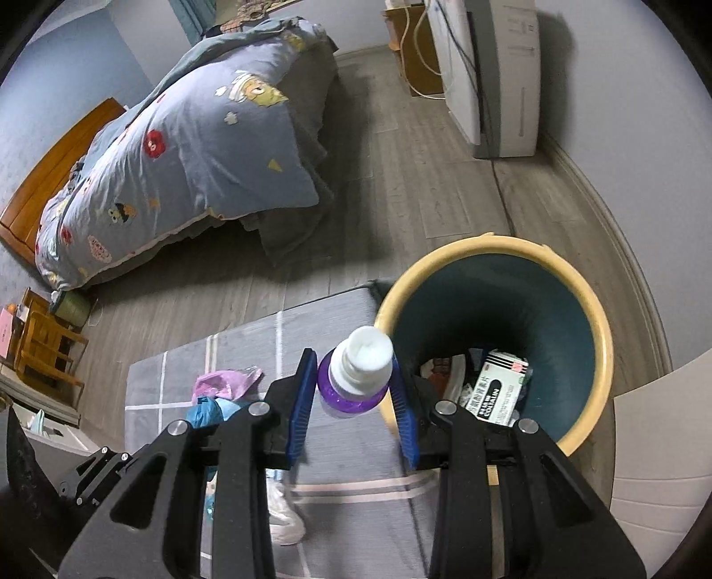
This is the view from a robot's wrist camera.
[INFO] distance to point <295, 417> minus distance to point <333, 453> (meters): -0.174
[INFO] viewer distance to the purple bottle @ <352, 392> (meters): 0.099
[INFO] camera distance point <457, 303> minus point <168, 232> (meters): -0.314
